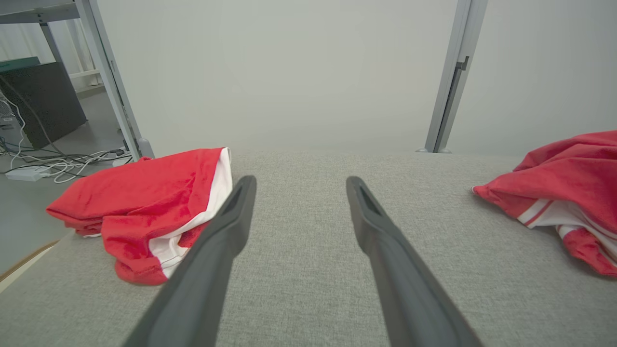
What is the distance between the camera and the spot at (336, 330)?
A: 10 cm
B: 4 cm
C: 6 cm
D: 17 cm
D: 17 cm
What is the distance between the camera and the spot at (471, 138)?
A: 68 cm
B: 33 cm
A: 68 cm
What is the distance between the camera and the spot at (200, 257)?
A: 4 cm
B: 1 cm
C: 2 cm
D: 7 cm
D: 7 cm
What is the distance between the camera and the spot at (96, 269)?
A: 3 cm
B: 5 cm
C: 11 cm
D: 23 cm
D: 23 cm
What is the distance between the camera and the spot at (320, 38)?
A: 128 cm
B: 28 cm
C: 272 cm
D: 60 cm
D: 60 cm
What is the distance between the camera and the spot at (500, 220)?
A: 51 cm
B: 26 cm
B: 26 cm
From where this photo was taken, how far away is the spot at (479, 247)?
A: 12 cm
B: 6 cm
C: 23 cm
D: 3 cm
C: 23 cm
